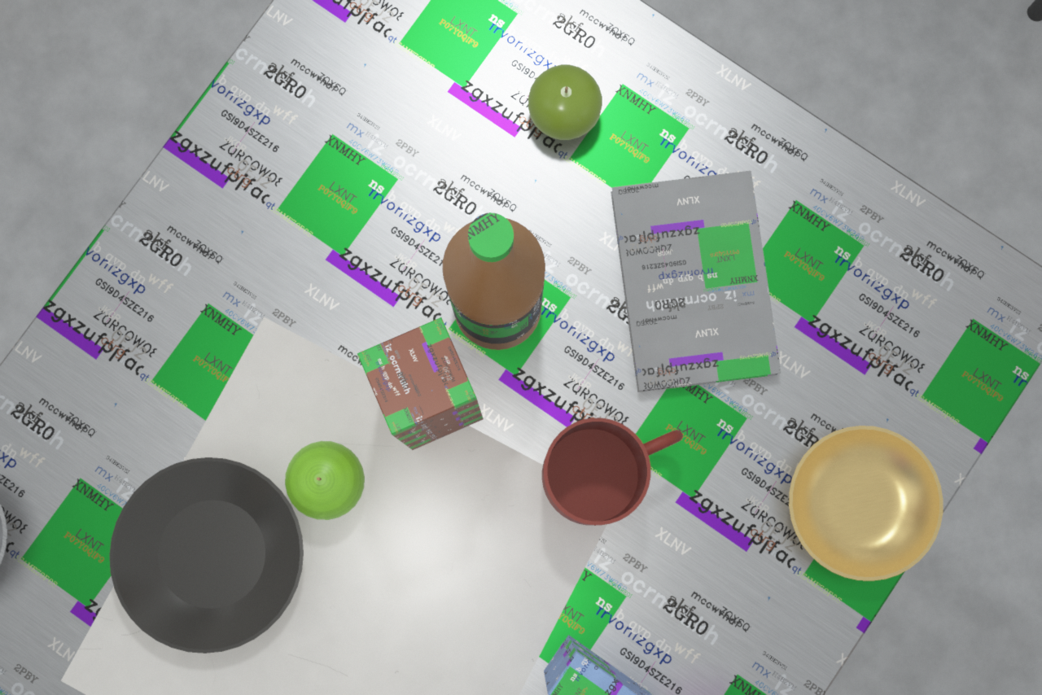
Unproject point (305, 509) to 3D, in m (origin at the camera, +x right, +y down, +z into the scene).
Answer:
(-0.176, 0.132, 1.161)

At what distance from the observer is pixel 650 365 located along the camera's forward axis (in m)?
1.21

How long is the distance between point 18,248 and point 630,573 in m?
1.23

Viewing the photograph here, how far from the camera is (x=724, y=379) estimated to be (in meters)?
1.21

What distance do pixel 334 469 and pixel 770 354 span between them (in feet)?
1.24

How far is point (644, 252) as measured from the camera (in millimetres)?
1221

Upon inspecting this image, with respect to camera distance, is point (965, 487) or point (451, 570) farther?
point (965, 487)

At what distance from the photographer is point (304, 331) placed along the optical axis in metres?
1.23

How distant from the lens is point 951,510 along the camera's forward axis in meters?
2.01

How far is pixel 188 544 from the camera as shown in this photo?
47.29 inches

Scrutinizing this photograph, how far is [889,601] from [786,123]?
96.9cm

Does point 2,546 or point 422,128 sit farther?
point 422,128

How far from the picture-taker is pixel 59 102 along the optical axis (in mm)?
2085

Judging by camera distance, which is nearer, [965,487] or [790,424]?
[790,424]

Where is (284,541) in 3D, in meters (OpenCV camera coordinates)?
(-0.198, 0.162, 1.191)

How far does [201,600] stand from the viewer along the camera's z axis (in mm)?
1195

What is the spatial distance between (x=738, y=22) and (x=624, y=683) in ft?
4.25
